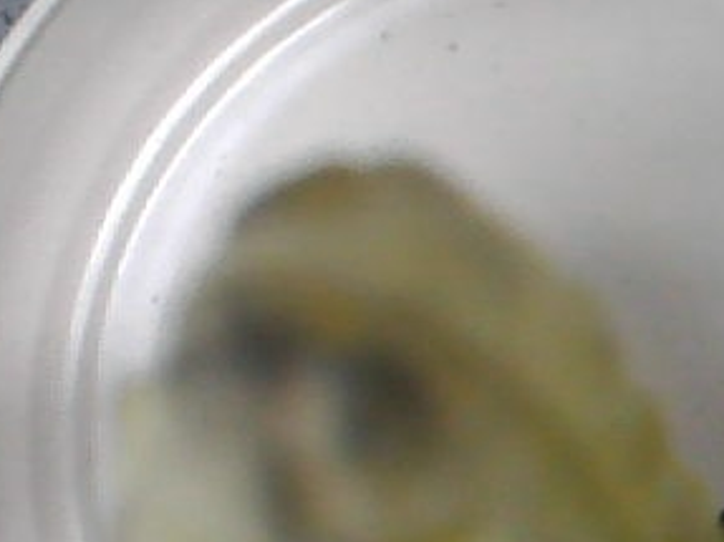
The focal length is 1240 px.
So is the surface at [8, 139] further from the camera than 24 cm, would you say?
Nope
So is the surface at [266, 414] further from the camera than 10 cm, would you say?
Nope
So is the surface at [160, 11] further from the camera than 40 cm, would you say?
Nope
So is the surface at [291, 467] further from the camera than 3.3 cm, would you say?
Yep
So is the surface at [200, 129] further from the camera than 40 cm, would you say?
Nope
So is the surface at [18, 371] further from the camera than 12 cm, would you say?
Yep
